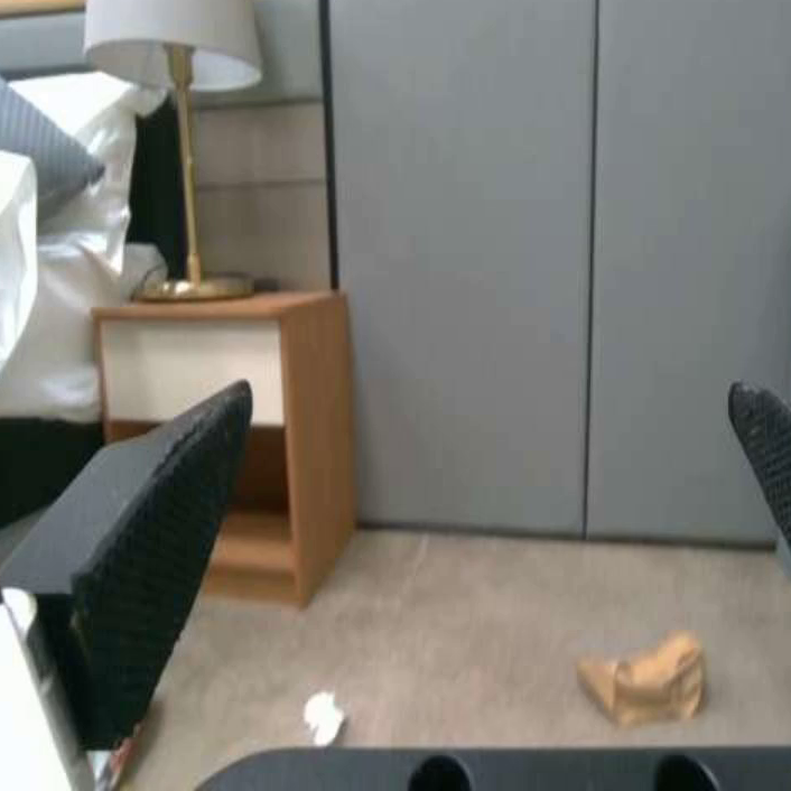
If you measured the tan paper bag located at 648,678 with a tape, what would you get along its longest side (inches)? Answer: ~6.7 inches.
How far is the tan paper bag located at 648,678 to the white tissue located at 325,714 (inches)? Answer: ~18.1 inches.
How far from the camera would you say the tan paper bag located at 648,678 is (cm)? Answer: ~76.9 centimetres.
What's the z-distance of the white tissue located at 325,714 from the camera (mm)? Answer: ~767 millimetres.
